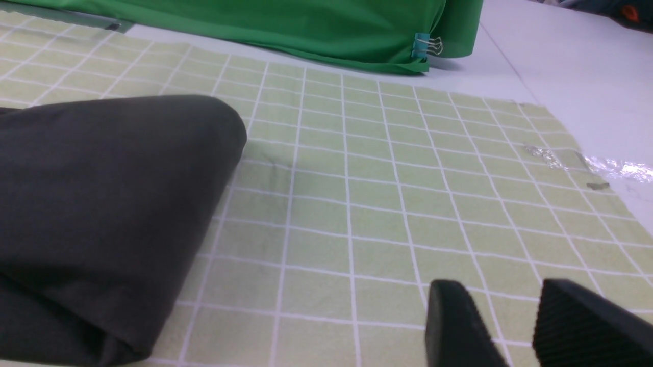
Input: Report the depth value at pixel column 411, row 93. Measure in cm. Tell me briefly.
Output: The camera sees pixel column 411, row 93 at a depth of 61.6 cm.
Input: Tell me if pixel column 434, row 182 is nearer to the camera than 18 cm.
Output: no
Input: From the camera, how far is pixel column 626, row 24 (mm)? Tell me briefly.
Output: Pixel column 626, row 24 sits 1257 mm from the camera.
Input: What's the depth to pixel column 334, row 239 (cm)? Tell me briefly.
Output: Measured from the camera, pixel column 334, row 239 is 34.9 cm away.
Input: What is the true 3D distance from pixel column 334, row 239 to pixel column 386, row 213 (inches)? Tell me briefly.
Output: The distance separating pixel column 334, row 239 and pixel column 386, row 213 is roughly 2.4 in.
